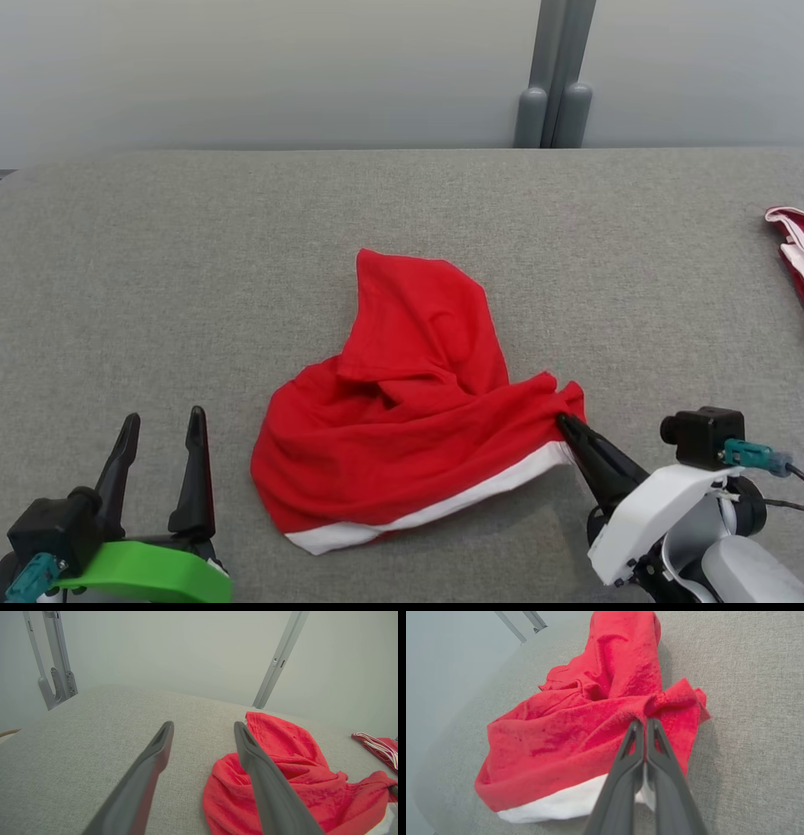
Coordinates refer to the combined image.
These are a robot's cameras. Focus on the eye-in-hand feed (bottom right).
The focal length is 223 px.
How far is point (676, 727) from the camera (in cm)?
13.8
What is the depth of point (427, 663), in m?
0.690
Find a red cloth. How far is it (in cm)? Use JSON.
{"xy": [583, 727], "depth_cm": 15.8}
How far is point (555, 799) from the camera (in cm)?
14.8
